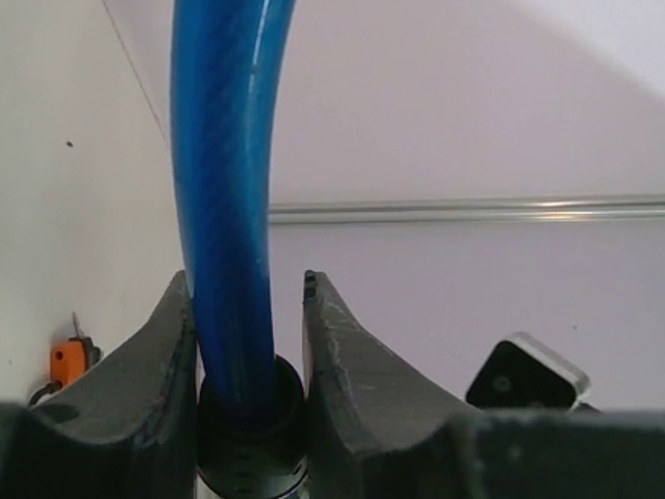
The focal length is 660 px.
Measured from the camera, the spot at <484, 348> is 95 centimetres away.
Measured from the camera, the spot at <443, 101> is 84 centimetres away.
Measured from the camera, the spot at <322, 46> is 76 centimetres away.
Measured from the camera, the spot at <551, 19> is 73 centimetres away.
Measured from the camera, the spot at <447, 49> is 76 centimetres away.
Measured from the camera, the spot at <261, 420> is 11 centimetres away.
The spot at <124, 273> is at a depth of 73 centimetres.
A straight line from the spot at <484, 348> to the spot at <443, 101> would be 35 centimetres long.
